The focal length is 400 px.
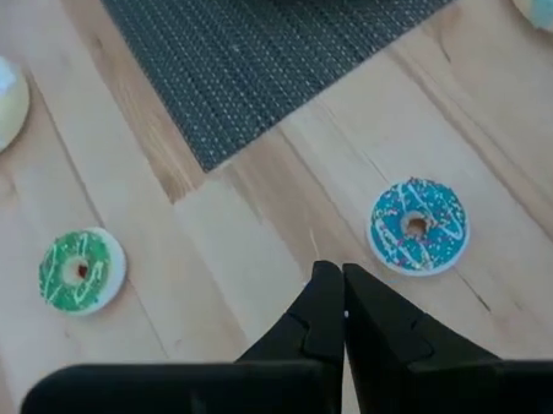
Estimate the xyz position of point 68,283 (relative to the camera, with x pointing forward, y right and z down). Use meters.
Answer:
(0.228, -0.115, 0.043)

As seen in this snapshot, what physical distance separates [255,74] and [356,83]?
0.207ft

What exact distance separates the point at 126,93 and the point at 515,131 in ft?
0.781

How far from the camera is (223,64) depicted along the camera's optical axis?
0.257 metres

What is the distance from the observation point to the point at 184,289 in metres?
0.226

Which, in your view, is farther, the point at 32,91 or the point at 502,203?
the point at 32,91

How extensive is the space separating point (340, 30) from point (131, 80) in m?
0.141

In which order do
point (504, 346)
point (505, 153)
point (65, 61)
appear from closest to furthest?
1. point (504, 346)
2. point (505, 153)
3. point (65, 61)

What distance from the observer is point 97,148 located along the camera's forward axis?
0.873 ft

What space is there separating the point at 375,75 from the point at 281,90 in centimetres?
5.7

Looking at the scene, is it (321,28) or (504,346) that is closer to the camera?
(504,346)

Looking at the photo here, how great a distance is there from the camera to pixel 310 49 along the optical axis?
24.4cm

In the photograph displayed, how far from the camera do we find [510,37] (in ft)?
0.702

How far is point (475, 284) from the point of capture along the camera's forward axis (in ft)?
0.617

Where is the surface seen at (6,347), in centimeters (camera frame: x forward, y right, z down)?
(24.6, -16.0, 8.4)

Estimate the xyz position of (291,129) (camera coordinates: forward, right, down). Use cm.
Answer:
(23.4, 0.9, -4.6)

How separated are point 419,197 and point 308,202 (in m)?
0.061

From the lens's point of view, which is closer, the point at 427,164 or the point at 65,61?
the point at 427,164

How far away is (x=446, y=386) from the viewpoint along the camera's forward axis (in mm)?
44

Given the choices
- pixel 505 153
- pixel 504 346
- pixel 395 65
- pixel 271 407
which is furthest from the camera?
pixel 395 65

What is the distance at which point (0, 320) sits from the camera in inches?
9.93

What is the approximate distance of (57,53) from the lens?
29.7 centimetres

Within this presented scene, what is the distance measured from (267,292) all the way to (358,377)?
0.431 feet
